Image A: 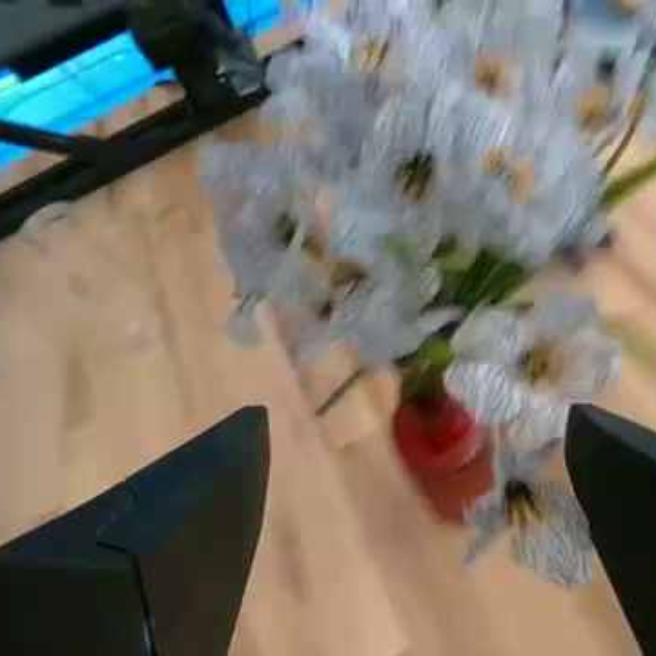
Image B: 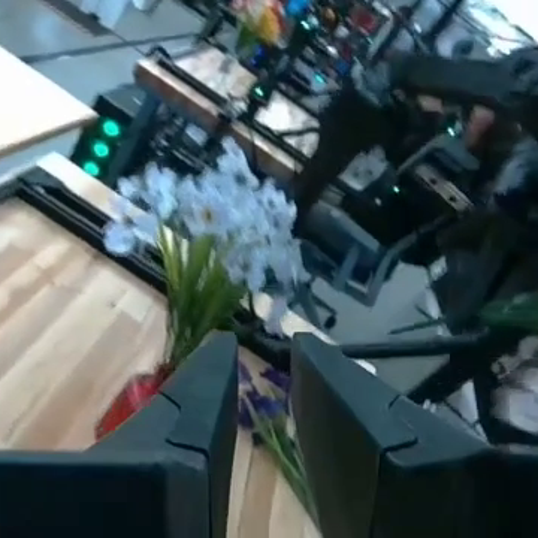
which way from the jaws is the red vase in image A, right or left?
Right.

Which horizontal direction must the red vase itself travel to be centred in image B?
Right.

